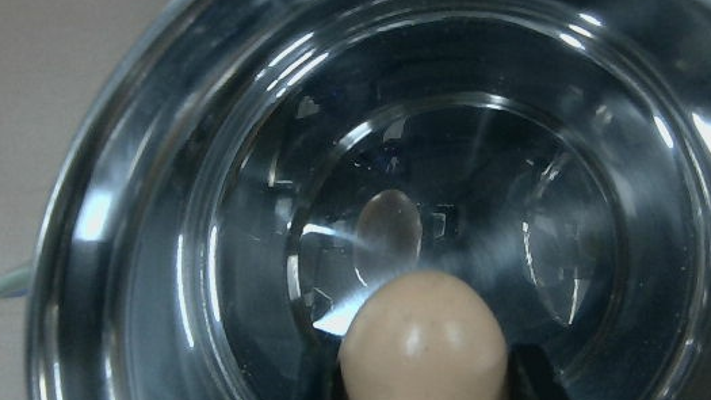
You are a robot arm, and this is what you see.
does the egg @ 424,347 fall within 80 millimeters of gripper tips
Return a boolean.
True
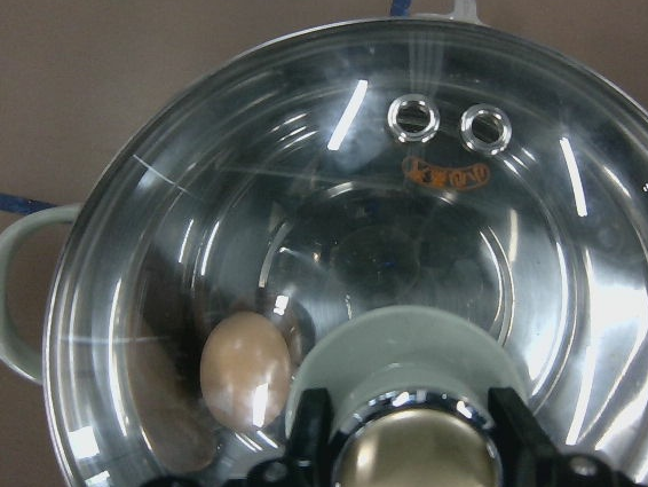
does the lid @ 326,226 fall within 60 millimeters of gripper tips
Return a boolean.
False
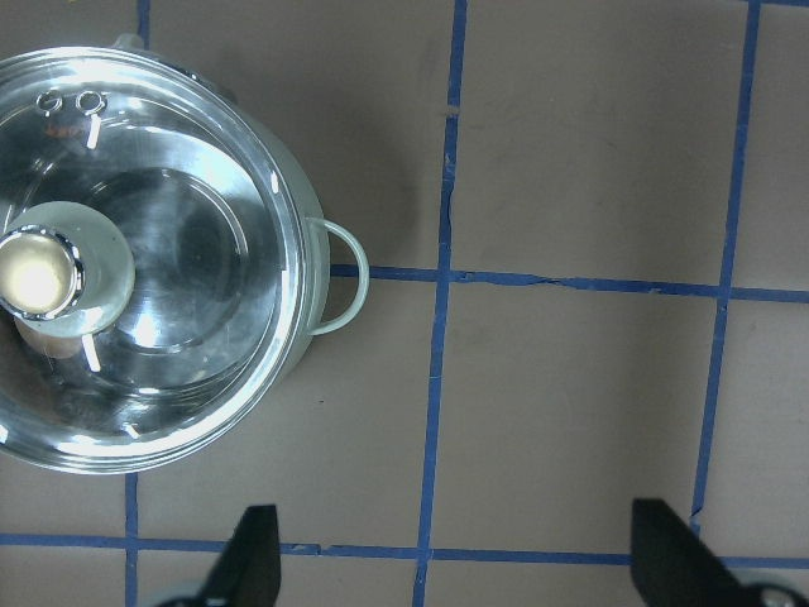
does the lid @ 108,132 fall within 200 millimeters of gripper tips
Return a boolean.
False
